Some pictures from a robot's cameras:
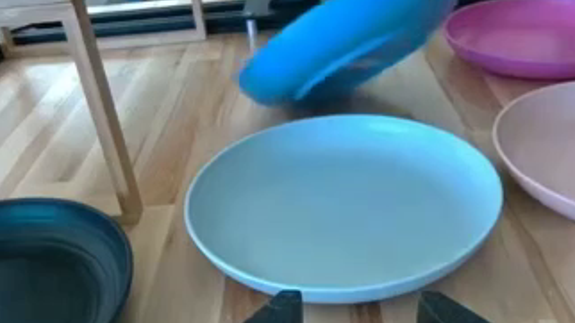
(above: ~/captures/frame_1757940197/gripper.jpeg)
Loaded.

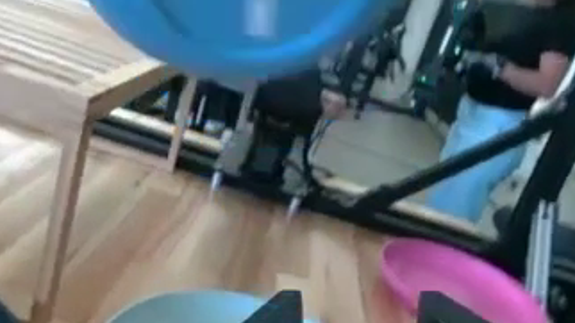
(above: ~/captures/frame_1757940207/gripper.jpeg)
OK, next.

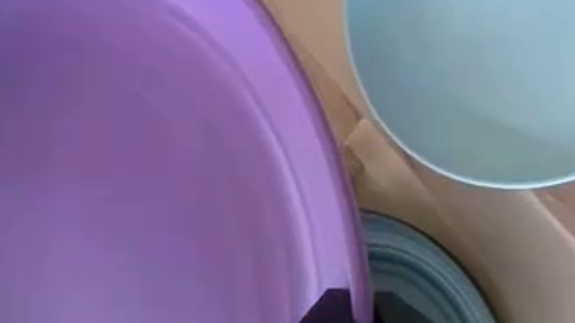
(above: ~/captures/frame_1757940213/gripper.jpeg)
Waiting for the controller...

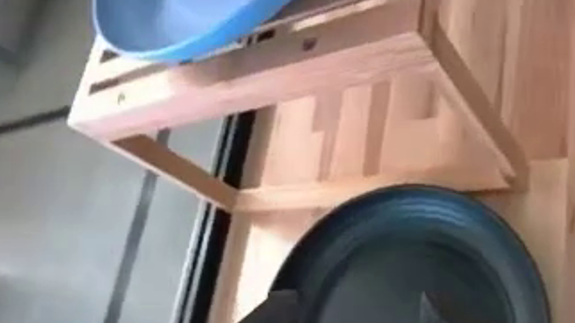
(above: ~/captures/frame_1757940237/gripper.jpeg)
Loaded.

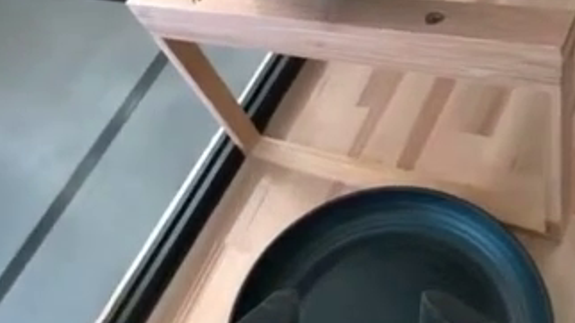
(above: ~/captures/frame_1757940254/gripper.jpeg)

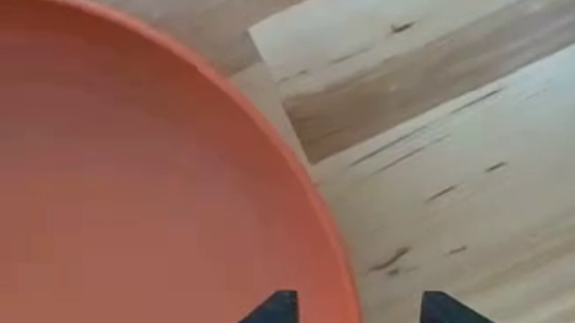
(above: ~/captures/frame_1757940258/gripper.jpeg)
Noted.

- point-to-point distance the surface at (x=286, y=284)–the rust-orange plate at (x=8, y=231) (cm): 8.9
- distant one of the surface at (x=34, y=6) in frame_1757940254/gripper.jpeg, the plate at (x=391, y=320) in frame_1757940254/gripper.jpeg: surface at (x=34, y=6) in frame_1757940254/gripper.jpeg
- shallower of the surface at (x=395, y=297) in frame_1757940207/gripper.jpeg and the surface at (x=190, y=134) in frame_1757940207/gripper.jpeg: surface at (x=395, y=297) in frame_1757940207/gripper.jpeg
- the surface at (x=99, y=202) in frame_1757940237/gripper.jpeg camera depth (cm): 229.0
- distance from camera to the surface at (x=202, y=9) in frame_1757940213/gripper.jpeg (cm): 12.4
